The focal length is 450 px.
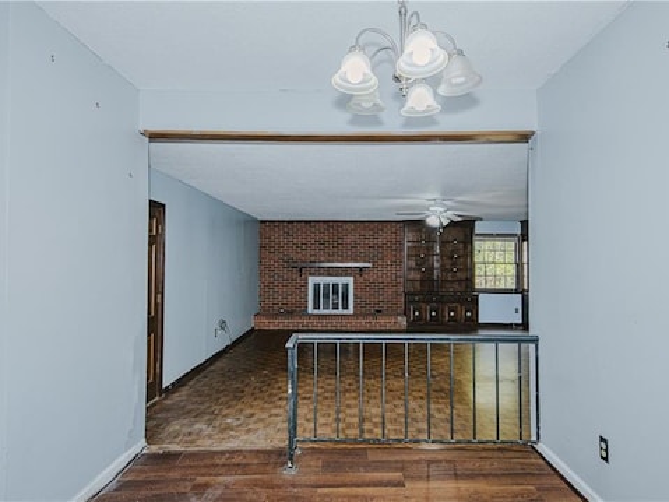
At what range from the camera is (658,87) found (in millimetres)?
1647

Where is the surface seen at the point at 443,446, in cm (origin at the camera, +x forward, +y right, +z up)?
(280, 69, -123)

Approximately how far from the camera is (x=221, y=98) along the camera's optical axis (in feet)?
9.07

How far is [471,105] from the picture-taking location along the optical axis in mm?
2697

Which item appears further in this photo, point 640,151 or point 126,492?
point 126,492

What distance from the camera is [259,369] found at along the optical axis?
5.30 m

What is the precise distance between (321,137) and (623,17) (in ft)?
5.32

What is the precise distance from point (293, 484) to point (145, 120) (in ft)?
7.47

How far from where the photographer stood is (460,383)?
463 centimetres

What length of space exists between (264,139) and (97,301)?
1327mm

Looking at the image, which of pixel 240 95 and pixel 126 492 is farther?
pixel 240 95

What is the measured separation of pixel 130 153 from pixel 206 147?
0.78 meters

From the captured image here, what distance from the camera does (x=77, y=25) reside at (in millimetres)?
2040

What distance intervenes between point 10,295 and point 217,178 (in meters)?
2.86

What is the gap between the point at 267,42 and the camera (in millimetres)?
2146

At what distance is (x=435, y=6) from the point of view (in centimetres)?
181

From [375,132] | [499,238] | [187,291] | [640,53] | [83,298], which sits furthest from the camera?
[499,238]

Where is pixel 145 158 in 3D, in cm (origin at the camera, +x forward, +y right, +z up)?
(287, -120, 59)

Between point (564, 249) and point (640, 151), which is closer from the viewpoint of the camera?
point (640, 151)

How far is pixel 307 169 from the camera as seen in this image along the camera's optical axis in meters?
4.11

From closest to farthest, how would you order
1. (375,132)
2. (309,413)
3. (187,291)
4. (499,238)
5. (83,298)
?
1. (83,298)
2. (375,132)
3. (309,413)
4. (187,291)
5. (499,238)

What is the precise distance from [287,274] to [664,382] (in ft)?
25.0

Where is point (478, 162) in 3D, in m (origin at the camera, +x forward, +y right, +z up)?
(3.83, 1.25, 0.76)
